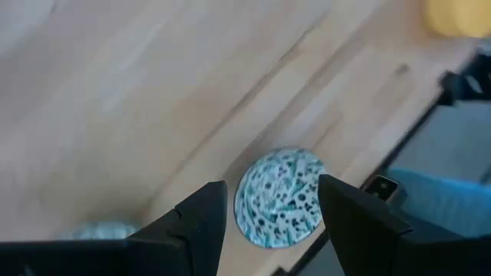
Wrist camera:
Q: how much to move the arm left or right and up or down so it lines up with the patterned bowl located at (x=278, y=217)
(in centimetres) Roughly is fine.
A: 2 centimetres right, 12 centimetres down
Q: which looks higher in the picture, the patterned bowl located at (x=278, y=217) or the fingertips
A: the fingertips
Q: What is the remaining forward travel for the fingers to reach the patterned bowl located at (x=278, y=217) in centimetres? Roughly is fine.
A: 14 centimetres
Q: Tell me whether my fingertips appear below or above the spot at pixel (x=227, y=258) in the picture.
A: above
